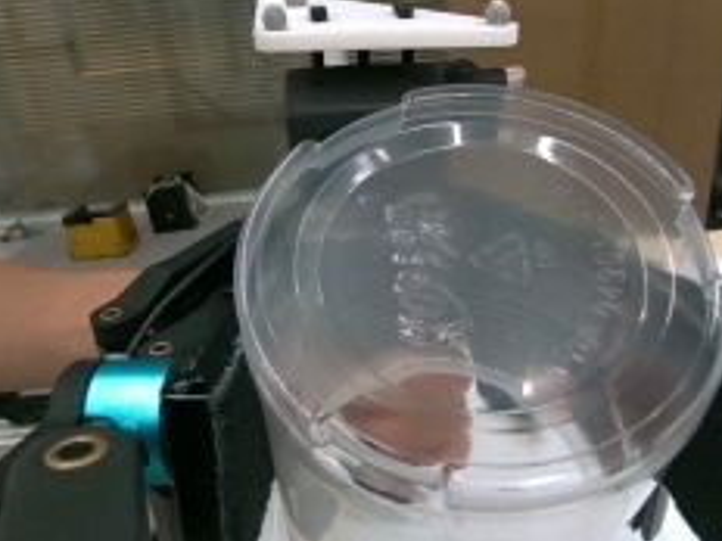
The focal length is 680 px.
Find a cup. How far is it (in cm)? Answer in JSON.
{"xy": [483, 293], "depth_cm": 8.8}
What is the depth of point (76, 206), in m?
2.21
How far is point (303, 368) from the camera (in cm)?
8.1
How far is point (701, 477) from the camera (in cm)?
9.0
